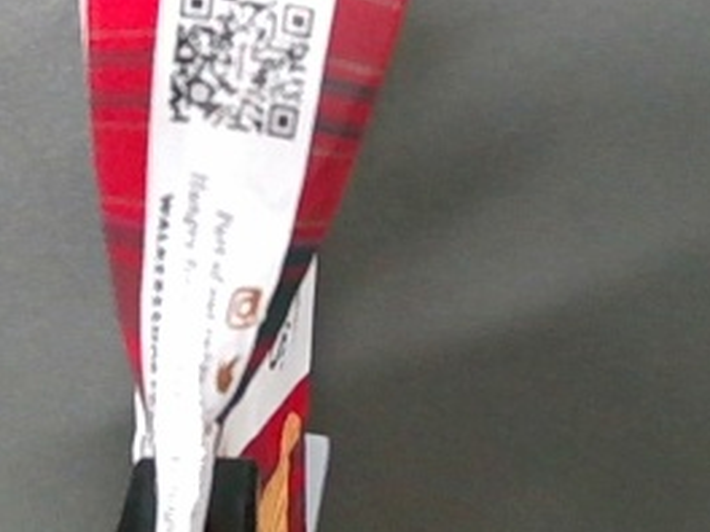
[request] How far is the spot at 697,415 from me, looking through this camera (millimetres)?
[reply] Its depth is about 245 mm.
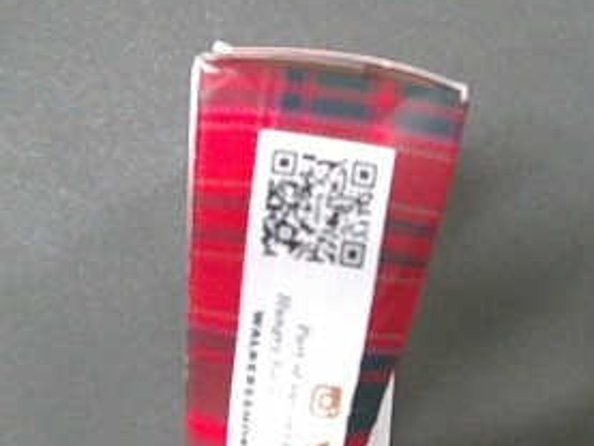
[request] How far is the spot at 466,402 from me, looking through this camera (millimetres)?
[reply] Its depth is about 220 mm.
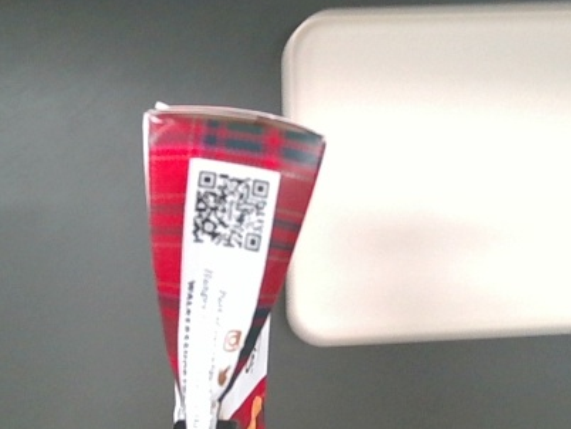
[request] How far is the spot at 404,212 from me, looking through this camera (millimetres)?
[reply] Its depth is about 471 mm.
